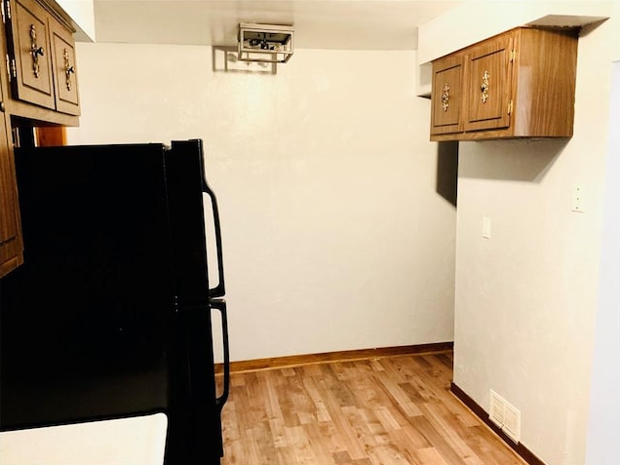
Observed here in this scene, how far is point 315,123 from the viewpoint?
373cm

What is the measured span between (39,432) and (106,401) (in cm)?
29

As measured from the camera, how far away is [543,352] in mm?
2529

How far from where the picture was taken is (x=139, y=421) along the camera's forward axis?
137cm

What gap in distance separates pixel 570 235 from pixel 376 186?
1738mm

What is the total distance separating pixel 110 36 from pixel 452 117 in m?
2.15

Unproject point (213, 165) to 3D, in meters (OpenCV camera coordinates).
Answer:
(-0.67, -0.47, 3.62)

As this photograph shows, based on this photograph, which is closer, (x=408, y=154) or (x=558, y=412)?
(x=558, y=412)

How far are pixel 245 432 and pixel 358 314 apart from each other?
1.39 m

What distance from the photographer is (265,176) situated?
3719 mm

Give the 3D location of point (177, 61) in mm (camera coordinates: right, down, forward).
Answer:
(-888, -1147, 3485)

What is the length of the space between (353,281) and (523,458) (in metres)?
1.71

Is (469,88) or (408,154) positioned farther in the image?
(408,154)

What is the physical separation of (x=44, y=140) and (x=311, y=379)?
7.58 feet

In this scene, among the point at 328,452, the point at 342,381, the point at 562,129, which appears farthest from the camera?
the point at 342,381

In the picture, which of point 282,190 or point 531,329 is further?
point 282,190

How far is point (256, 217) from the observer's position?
148 inches

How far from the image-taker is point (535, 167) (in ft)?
8.35

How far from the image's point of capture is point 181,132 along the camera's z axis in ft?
11.6

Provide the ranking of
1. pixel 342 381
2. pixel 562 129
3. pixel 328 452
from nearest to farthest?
pixel 562 129, pixel 328 452, pixel 342 381

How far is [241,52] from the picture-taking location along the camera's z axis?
3181 millimetres

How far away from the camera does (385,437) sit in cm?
292

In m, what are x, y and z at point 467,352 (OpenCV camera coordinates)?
(0.98, 0.75, 3.24)
